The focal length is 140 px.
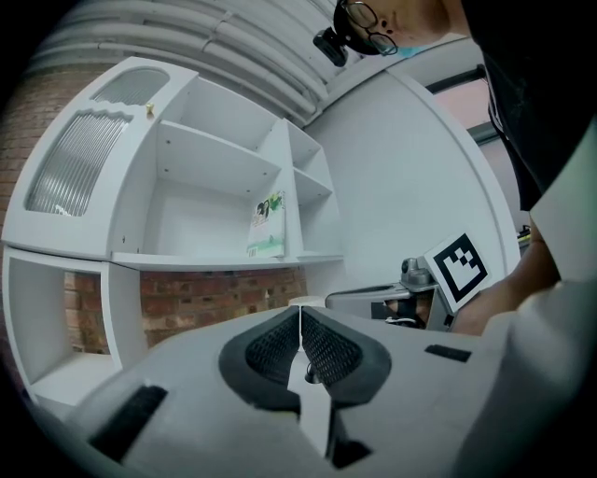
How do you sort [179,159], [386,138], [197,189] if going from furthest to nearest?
1. [386,138]
2. [197,189]
3. [179,159]

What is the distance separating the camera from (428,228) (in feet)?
2.04

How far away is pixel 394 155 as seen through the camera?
75.4 centimetres

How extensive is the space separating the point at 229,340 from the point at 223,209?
1.780 feet

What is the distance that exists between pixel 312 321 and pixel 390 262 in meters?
0.86

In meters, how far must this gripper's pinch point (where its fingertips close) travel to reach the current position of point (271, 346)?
0.05

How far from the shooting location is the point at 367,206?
88.2 centimetres

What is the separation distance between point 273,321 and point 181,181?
1.888ft

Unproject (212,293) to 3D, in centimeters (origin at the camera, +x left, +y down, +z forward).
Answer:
(32.6, 20.5, 46.2)

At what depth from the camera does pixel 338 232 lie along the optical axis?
617 mm

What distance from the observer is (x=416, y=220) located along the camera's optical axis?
67.2cm

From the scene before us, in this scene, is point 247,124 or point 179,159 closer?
point 179,159

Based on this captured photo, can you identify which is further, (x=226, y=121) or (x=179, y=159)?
(x=226, y=121)

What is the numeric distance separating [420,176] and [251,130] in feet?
3.17

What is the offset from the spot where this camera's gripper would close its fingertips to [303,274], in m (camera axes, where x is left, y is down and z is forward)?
(-0.017, 0.139, 0.652)

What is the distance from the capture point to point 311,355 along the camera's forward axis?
0.09m

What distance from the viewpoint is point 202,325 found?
404 mm

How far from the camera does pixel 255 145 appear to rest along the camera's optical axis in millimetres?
641

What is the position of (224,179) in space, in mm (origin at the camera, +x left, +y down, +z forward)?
(269, -214, 452)

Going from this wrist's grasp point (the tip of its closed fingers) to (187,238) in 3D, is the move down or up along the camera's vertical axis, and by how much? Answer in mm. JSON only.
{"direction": "up", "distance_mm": 55}

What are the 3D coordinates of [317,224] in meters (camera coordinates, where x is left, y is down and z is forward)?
(-0.091, -0.072, 0.688)

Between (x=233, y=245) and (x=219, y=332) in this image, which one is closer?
(x=219, y=332)

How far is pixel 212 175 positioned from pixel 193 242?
0.23m

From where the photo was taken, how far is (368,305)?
13.5 centimetres

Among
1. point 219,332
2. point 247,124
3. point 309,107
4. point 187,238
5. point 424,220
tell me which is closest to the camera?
point 219,332

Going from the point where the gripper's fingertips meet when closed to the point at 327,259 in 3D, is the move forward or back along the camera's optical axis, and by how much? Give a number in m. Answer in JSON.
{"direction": "forward", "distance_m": 0.399}

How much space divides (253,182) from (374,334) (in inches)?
21.95
